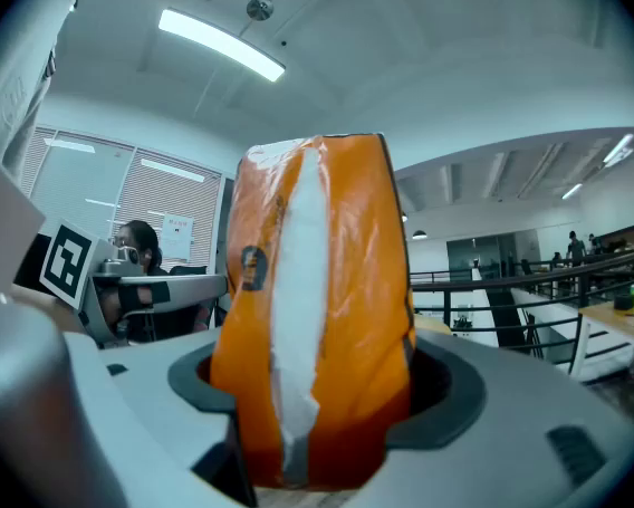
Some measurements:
Please tell me the depth of the spot at pixel [260, 115] as seen from the camera. I need it in metres. Just the number.
=> 2.01
How far into the scene is the spot at pixel [327, 101], counting from the camera? I need it in metres. Just the number.
=> 1.82
I need the depth offset of the spot at pixel [384, 95] relative to the spot at pixel [394, 216], please. I need it in metres. Just the number.
=> 1.42
From where this photo was taken, how far away is the spot at pixel [181, 166]? I need it in metres. Just the number.
=> 1.37
Where along the depth axis is the spot at pixel [185, 232], counting from the camera? I need it in metres. Just the number.
=> 1.45
